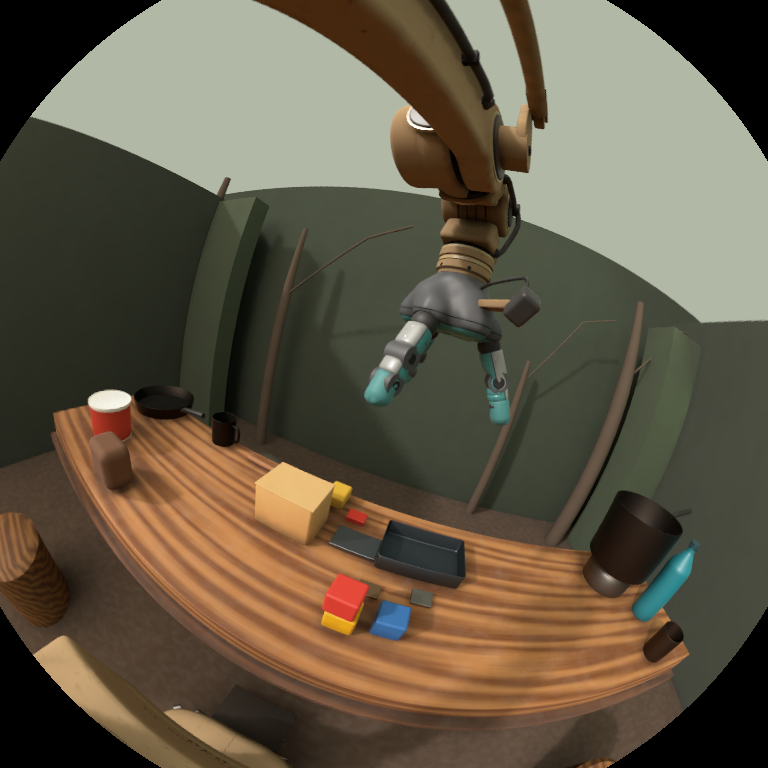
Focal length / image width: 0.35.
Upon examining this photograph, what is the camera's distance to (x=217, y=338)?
7.576ft

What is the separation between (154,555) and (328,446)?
99.99 inches

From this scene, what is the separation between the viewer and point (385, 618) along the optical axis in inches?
13.73

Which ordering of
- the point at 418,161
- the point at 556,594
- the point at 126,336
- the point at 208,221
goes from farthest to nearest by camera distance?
1. the point at 208,221
2. the point at 126,336
3. the point at 556,594
4. the point at 418,161

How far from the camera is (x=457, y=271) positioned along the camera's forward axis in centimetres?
23.5

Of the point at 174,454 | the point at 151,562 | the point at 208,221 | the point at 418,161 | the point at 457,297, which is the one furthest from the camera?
the point at 208,221

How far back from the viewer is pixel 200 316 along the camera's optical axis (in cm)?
232.4

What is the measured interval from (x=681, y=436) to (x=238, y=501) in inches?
126.76

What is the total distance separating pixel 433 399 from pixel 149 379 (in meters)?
2.999

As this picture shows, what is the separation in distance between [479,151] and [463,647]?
28.22 inches

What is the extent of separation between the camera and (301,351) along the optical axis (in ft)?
9.051

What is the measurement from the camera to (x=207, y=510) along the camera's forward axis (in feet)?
1.727

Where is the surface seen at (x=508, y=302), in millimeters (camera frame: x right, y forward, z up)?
(94, 181, 62)

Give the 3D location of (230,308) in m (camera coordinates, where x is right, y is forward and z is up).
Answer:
(-1.571, 2.355, 0.773)

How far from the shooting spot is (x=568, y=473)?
2305 mm

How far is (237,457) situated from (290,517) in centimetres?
39.9

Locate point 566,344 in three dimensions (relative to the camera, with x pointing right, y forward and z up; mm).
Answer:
(1778, 2168, 385)

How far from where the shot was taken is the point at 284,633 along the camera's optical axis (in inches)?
11.93

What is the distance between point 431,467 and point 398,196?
2845mm

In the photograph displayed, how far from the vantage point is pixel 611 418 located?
1749 millimetres

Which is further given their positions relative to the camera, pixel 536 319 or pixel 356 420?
pixel 356 420

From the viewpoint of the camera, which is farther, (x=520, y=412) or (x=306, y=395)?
(x=306, y=395)

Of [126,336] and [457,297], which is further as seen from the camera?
[126,336]
